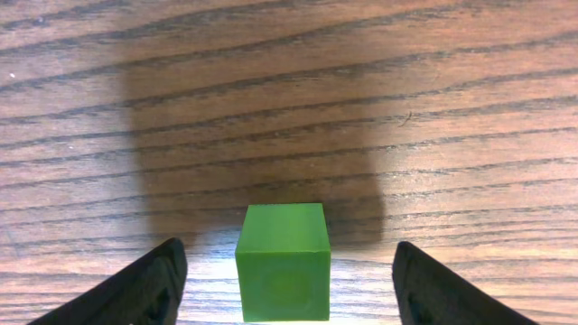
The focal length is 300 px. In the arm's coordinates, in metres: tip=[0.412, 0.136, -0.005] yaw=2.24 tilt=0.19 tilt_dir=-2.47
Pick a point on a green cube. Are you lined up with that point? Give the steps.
Green cube: pixel (282, 262)
Where the gripper would land: (288, 256)
Offset right in the image ≈ -0.002 m
Offset up in the image ≈ 0.010 m (measured parallel to the ground, though from here the point appears below the landing spot)
Image right, in the arm's axes = (cos(yaw), sin(yaw)) = (cos(2.24), sin(2.24)) = (-0.620, 0.784)
Image up, in the arm's axes = (-sin(yaw), cos(yaw)) = (-0.784, -0.620)
Move = offset right * image right + offset up * image up = -0.002 * (-0.620, 0.784) + 0.010 * (-0.784, -0.620) = (-0.007, -0.008) m
Goal = tip + move = (0.412, 0.136) + (-0.007, -0.008) = (0.405, 0.128) m
Length of the move = sqrt((-0.007)^2 + (-0.008)^2) = 0.011 m
Lined up (within 0.02 m)? 0.011 < 0.02, so yes
